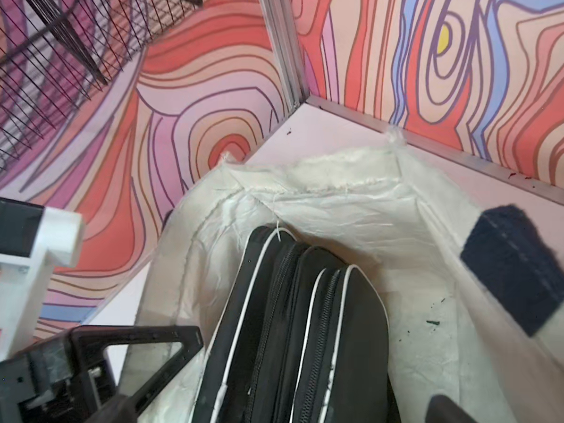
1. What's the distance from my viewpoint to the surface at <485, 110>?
41.9 centimetres.
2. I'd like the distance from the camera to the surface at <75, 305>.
About 52.0 centimetres from the camera.
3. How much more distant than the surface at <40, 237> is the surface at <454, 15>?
18.8 centimetres behind.
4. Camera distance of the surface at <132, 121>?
Somewhere near 46.7 centimetres.
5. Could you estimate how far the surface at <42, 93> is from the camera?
I'd say 38.0 centimetres.
